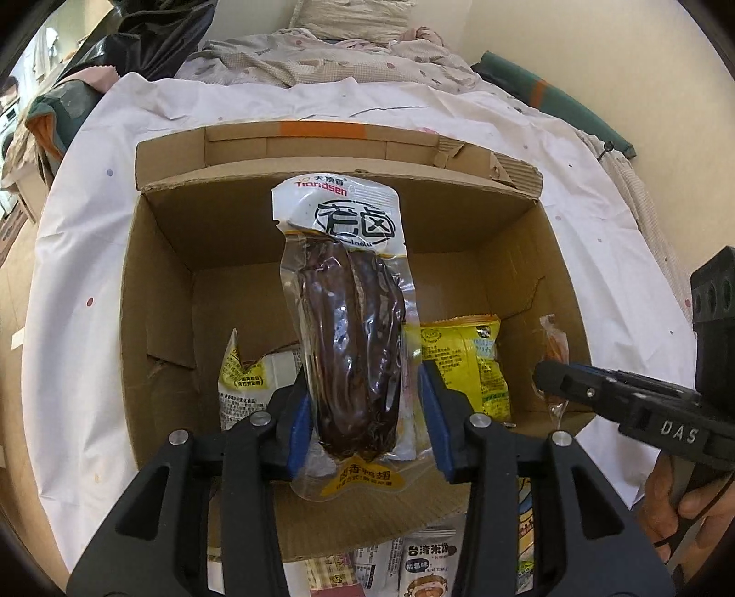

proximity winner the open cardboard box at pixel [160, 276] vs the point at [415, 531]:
The point at [415, 531].
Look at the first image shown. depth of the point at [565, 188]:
49.8 cm.
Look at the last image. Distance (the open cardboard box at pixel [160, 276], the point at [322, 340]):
11.2 cm.
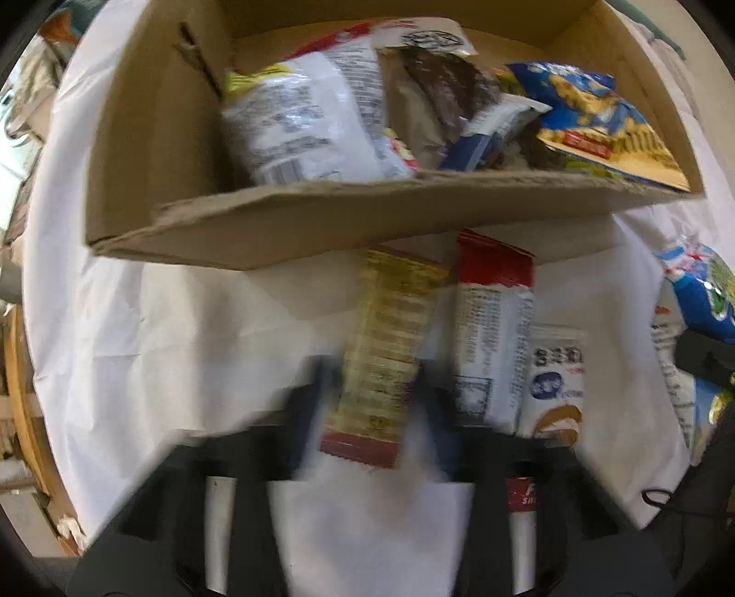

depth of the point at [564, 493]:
4.1 cm.
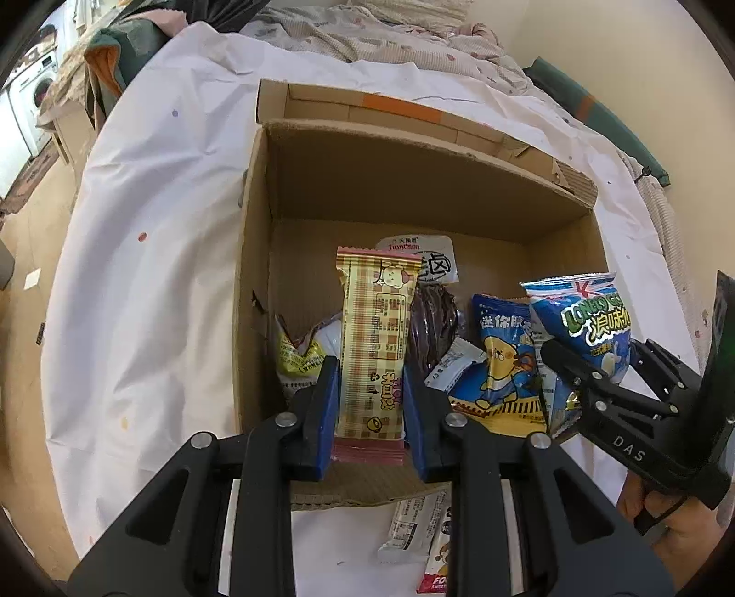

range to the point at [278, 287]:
20.3 cm.
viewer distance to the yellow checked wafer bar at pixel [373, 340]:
11.5 cm.
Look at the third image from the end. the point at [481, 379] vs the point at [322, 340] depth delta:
9.4 cm.
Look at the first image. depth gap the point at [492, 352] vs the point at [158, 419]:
10.5 cm.
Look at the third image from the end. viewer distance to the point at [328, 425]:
9.0 cm.
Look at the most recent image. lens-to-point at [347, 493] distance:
10.2 cm.
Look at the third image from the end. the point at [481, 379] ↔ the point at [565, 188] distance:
56.3 cm.
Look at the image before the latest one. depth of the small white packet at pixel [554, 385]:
10.8 cm.
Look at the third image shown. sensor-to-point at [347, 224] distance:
22.9 cm.
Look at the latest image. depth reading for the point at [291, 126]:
12.3 cm.
